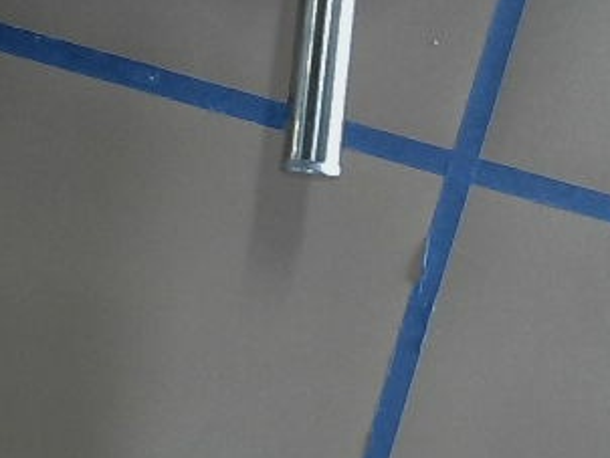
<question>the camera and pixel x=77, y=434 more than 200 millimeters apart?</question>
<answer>yes</answer>
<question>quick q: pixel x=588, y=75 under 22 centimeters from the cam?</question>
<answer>no</answer>
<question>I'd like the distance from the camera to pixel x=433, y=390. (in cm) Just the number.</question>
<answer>35.4</answer>
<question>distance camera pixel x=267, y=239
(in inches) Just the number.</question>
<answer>13.6</answer>
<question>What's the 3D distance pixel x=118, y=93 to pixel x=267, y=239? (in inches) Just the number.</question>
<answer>3.0</answer>
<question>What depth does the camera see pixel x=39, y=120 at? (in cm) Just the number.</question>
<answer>33.5</answer>
